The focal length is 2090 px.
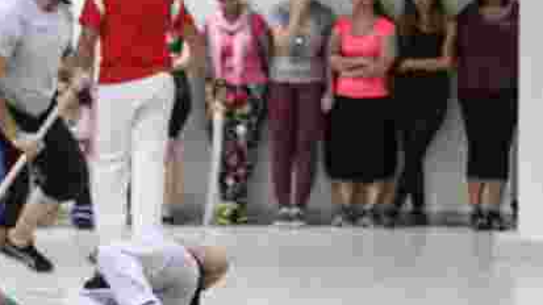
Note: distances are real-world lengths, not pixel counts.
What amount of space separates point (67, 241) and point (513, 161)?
15.2 feet

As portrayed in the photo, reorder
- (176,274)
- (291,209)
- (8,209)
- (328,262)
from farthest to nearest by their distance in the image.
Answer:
(291,209)
(328,262)
(8,209)
(176,274)

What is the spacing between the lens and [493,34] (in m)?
17.4

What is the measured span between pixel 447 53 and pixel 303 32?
124 cm

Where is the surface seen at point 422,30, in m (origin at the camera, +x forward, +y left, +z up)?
(17.87, -1.29, 1.04)

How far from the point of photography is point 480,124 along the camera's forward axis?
57.4 feet

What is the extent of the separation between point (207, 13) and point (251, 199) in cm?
170

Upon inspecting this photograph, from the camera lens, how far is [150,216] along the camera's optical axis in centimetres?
1021

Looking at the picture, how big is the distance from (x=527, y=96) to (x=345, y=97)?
4.22m

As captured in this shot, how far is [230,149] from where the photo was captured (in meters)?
18.0

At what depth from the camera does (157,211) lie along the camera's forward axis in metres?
10.3

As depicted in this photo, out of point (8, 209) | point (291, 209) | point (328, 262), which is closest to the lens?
point (8, 209)

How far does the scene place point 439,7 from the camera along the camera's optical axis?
58.9 feet

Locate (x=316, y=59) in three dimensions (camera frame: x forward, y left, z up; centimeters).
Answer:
(1789, -38, 79)

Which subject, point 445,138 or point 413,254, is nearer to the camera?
point 413,254

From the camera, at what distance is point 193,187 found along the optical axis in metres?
18.8

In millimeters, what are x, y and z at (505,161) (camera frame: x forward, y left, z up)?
(17407, -1949, -72)

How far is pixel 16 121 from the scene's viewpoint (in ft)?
34.7

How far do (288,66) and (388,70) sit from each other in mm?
871

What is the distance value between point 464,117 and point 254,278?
19.3 ft

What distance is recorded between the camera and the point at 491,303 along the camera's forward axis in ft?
35.1

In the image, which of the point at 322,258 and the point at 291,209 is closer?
the point at 322,258
